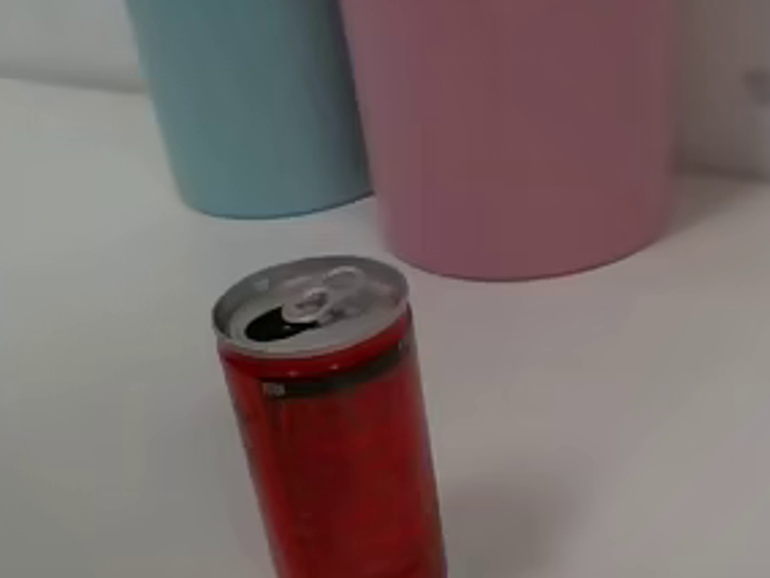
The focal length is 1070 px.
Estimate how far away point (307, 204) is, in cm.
58.9
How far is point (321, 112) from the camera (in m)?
0.561
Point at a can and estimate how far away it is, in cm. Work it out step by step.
Pixel: (323, 386)
Opposite edges: (250, 463), (426, 431)
Span in pixels = √((426 - 250)² + (463 - 431)²) = 179 px
True span ≈ 4.9 cm
Distance = focal length · true span / span in pixels = 1070 · 4.9 / 179 = 29.3 cm
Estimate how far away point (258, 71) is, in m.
0.545
